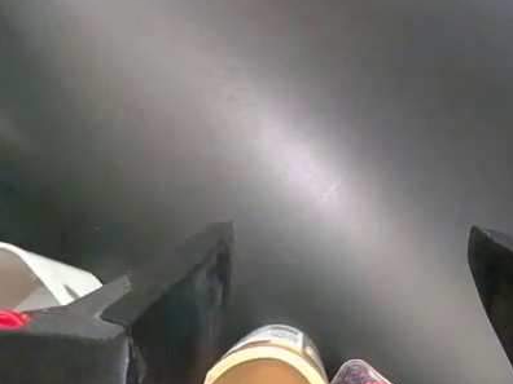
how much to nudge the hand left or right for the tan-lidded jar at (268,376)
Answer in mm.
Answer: 31 to the left
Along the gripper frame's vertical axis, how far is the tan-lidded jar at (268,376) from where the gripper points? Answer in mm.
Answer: 81 down
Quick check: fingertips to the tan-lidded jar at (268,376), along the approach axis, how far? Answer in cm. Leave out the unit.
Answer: 3.1
